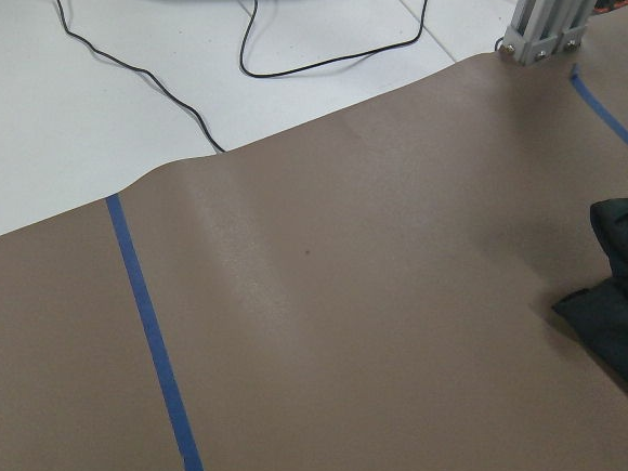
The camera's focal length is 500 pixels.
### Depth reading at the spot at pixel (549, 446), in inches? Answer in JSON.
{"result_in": 11.5}

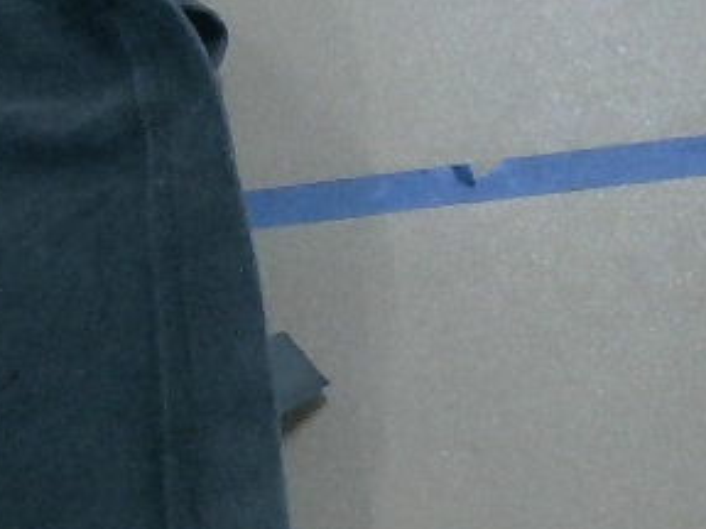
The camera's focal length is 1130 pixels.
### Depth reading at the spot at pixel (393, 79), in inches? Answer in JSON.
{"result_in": 10.3}

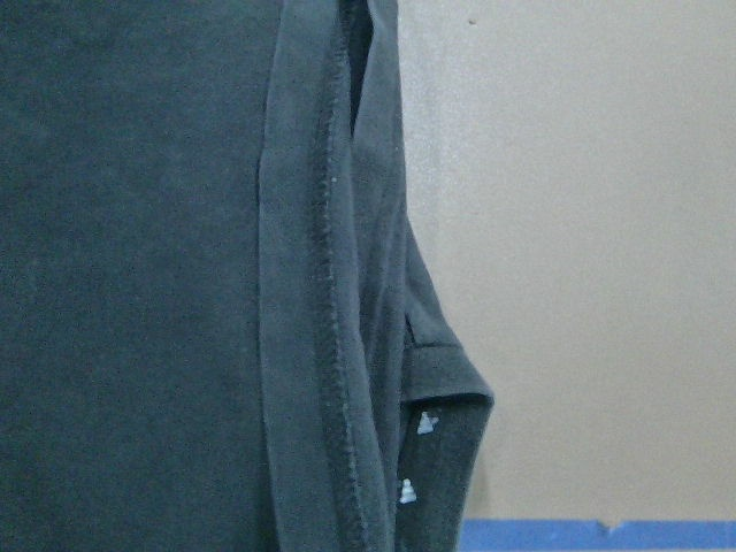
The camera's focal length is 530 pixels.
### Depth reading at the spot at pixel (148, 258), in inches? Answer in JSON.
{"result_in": 5.9}

